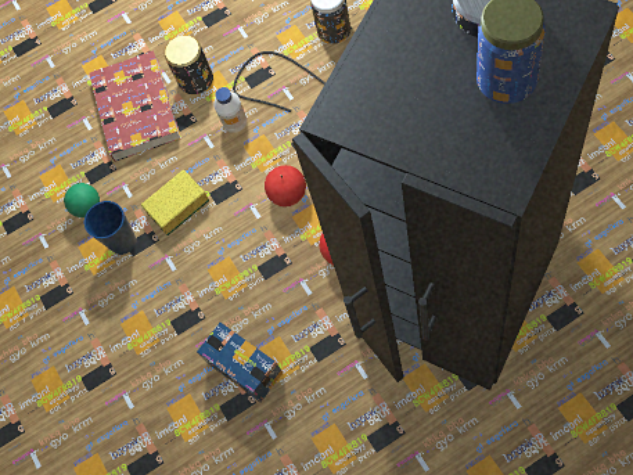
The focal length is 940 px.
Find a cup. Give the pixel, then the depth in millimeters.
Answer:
[107, 223], 1762 millimeters

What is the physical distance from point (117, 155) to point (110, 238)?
231mm

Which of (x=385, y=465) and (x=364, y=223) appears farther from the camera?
(x=385, y=465)

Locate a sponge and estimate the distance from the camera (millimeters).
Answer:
(175, 202), 1762 millimeters

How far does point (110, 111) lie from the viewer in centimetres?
187.5

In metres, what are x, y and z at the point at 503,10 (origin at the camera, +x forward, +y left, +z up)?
(0.916, -0.185, 0.224)

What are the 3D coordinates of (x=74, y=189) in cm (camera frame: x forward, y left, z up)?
(177.5, 45.9, 9.2)

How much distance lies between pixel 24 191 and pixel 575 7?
121.0 centimetres

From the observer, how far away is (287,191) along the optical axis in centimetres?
171.4

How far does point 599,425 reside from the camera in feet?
5.054

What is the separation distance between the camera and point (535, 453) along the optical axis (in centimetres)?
153.7

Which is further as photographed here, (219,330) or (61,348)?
(61,348)

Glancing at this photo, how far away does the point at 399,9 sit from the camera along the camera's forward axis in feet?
3.519

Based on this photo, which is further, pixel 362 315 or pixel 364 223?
pixel 362 315

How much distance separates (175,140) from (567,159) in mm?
914

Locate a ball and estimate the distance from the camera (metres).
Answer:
(81,198), 1.767 metres

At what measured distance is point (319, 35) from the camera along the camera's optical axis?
189.4 cm

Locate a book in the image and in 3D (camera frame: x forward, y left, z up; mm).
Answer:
(135, 105), at (1872, 363, 264)

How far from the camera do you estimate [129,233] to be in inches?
68.32

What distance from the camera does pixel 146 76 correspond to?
1.896 metres

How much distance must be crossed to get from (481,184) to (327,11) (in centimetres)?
92.4
